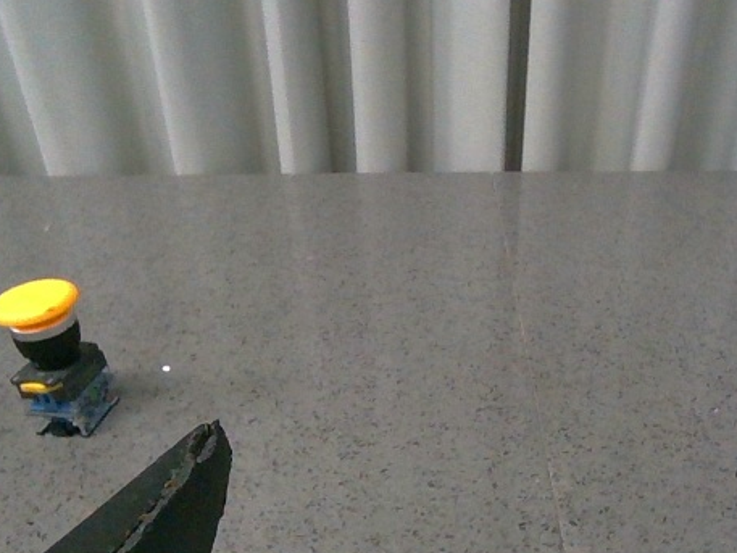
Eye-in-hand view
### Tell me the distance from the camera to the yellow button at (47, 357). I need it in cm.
Approximately 32.1cm.

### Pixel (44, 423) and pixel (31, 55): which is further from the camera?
Pixel (31, 55).

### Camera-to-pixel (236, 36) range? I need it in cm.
Approximately 67.5cm.

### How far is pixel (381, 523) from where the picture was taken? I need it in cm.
Approximately 28.0cm.

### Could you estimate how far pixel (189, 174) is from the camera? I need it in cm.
Approximately 69.9cm.

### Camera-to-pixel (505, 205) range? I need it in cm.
Approximately 59.0cm.

